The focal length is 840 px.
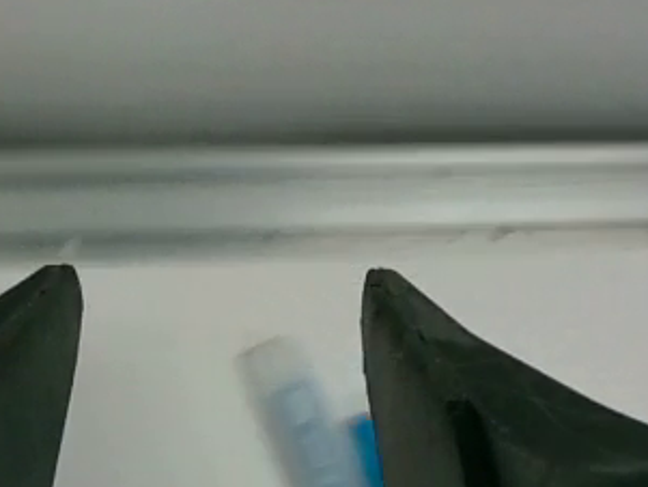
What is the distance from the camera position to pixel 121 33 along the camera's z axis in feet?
1.076

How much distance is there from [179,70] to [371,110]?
9.7cm

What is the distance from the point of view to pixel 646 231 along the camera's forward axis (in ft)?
1.379

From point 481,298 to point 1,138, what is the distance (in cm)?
24.2

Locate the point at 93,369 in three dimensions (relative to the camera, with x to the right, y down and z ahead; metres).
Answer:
(-0.098, 0.053, 0.353)

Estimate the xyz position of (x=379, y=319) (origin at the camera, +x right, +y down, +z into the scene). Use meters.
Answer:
(0.008, 0.012, 0.131)

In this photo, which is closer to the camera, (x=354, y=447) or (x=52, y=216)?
(x=354, y=447)

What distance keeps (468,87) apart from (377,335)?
276 mm

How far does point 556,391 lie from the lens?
0.306 ft

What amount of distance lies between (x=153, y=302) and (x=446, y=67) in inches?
6.49

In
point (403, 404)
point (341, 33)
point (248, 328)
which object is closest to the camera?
point (403, 404)

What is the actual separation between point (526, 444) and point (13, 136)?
0.375 meters

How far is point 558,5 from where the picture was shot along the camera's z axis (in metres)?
0.334

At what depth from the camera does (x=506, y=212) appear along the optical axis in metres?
0.417

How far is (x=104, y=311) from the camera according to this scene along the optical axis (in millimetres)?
361

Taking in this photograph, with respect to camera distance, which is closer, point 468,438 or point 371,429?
point 468,438

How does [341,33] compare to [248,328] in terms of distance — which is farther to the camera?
[248,328]

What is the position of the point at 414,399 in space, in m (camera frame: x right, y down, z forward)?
(0.011, 0.019, 0.107)

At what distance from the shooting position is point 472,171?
16.81 inches

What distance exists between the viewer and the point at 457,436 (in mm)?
85

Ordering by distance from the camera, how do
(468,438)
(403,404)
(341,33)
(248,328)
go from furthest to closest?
(248,328), (341,33), (403,404), (468,438)

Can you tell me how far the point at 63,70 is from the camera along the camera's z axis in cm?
35.0

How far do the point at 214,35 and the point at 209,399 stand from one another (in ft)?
0.497
